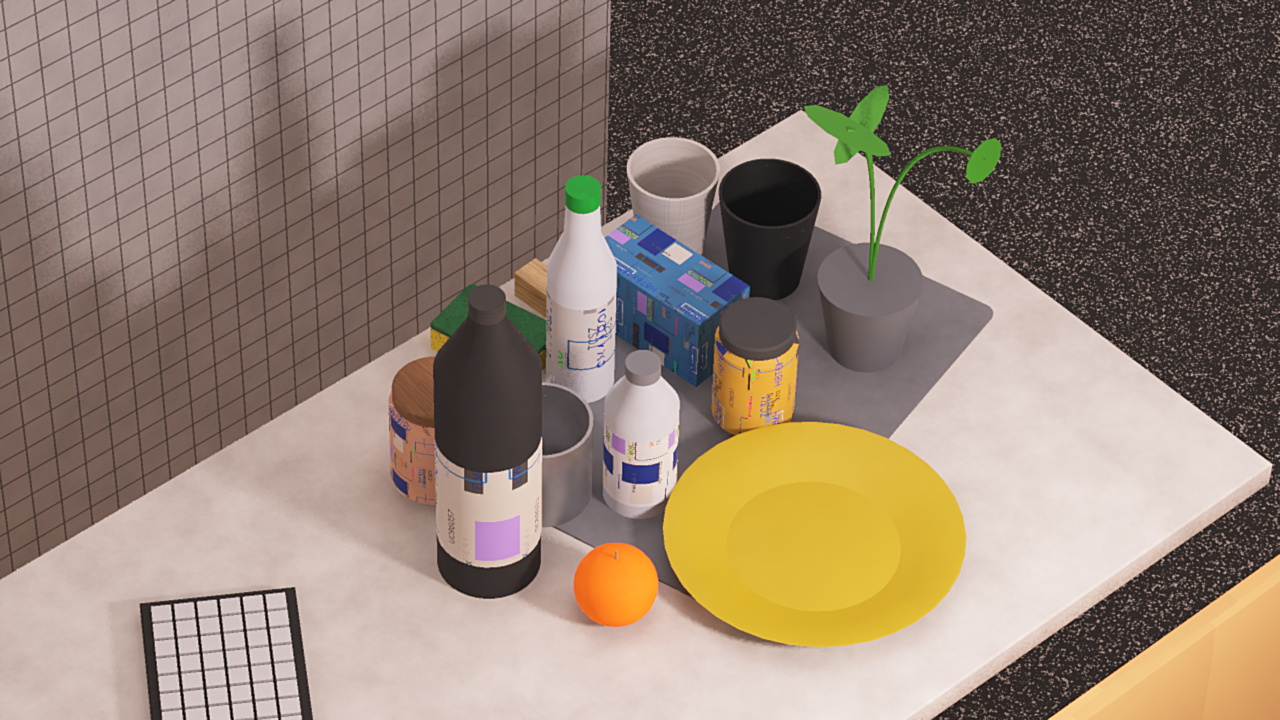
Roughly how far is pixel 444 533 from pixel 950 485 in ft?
1.48

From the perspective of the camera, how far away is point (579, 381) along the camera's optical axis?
3508mm

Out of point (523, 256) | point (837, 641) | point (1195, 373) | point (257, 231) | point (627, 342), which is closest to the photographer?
point (837, 641)

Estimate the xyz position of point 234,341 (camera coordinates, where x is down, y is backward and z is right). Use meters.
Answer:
(-0.018, -3.897, -0.393)

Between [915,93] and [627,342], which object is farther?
[915,93]

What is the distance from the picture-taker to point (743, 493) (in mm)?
3448

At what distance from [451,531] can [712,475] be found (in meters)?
0.25

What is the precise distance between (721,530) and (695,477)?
5.5 cm

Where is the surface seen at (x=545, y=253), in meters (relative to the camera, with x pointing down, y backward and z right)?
(-0.111, -4.176, -0.098)

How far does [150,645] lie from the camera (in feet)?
10.85

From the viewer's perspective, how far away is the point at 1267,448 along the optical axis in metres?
4.63

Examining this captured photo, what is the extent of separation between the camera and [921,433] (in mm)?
3514

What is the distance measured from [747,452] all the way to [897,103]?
163.3 centimetres

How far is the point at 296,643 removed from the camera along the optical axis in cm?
331.2

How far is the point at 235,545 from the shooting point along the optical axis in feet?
11.17

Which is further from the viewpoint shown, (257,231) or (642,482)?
(257,231)

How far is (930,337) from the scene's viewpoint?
11.794 feet
